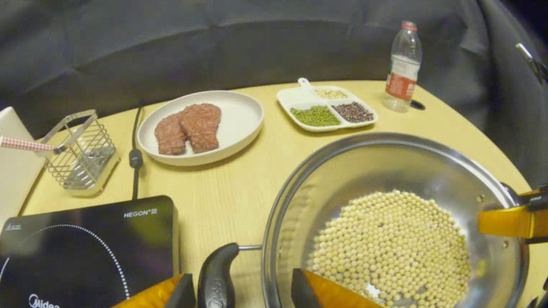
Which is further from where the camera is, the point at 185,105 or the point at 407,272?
the point at 185,105

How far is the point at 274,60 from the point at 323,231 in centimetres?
41.6

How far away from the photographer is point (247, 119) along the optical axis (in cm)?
38.5

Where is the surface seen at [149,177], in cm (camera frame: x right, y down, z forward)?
(-17.8, 3.6, 29.4)

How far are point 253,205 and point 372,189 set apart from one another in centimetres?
13.9

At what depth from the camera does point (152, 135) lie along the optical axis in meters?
0.354

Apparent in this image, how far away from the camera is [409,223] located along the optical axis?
0.699 feet

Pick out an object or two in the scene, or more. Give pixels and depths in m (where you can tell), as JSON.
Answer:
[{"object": "black induction cooktop", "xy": [84, 260], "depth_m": 0.133}, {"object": "cable", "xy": [135, 154]}, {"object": "steel pot", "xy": [351, 159], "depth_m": 0.222}, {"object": "plate", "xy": [240, 122], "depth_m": 0.380}, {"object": "water bottle", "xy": [403, 66]}, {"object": "wire basket", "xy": [83, 151]}]

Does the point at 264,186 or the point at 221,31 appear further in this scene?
the point at 221,31

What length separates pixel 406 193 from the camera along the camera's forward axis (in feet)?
0.777

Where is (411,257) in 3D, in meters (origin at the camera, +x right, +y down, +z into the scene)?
(0.147, 0.111, 0.183)

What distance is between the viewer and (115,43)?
1.113 ft

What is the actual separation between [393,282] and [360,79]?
0.534 m

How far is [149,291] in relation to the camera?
3.77 inches

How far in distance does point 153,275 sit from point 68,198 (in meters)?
0.269

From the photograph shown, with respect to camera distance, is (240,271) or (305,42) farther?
(305,42)

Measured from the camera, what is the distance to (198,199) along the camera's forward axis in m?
0.265

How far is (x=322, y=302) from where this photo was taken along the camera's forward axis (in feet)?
0.313
